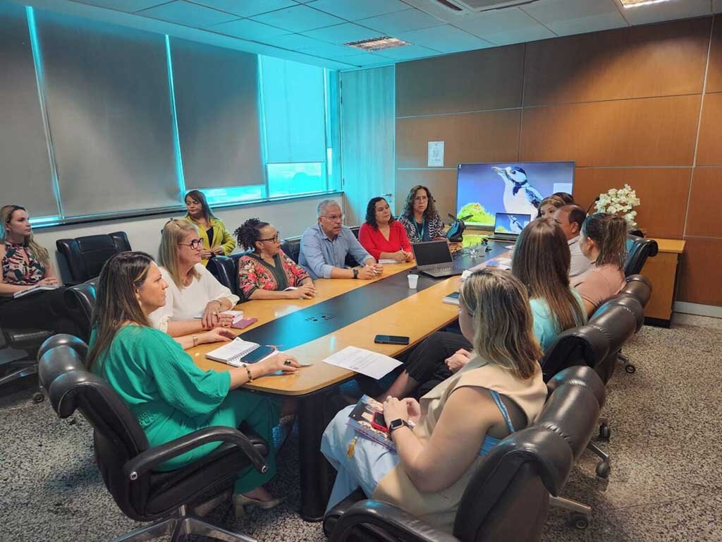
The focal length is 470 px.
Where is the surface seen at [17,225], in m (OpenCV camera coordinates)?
(-2.57, -0.34, 3.49)

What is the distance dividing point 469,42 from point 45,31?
4.08 metres

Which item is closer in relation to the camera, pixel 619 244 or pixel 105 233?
pixel 619 244

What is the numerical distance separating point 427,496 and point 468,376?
37 centimetres

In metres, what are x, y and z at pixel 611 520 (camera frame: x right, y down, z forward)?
(1.11, 1.10, 2.06)

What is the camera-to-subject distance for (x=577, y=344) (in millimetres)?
1806

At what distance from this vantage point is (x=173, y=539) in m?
1.79

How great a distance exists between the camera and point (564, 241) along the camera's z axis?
2078 millimetres

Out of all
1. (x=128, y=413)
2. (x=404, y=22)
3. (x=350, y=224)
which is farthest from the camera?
(x=350, y=224)

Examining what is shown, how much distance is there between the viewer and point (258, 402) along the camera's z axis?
76.9 inches

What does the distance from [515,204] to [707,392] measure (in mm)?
2728

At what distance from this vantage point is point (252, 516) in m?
2.08

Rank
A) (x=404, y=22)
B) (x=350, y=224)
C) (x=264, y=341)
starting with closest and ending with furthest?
1. (x=264, y=341)
2. (x=404, y=22)
3. (x=350, y=224)

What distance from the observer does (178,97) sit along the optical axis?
5.10 metres

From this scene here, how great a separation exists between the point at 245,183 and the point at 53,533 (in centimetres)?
454

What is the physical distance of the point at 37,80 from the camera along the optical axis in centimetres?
403

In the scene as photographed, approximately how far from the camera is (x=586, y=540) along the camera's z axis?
1.94 metres

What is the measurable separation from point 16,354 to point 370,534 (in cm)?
386

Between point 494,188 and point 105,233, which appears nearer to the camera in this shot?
point 105,233

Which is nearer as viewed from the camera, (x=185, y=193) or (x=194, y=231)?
(x=194, y=231)

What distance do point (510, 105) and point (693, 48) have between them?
67.5 inches

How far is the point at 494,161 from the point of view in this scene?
18.3 feet

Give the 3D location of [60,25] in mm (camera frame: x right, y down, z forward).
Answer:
(-2647, -2157, 4105)
